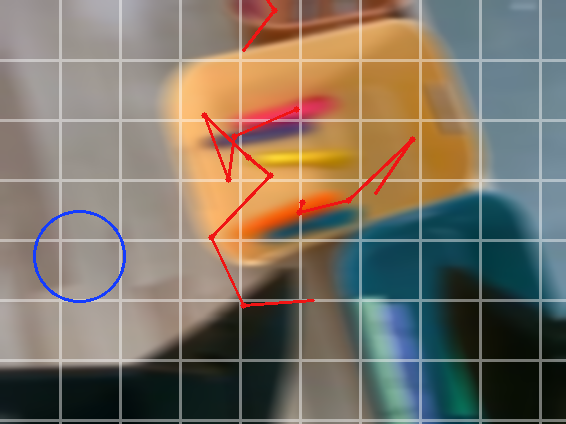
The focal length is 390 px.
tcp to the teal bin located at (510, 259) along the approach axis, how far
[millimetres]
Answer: ~178mm
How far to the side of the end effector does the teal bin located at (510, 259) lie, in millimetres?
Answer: right 126mm
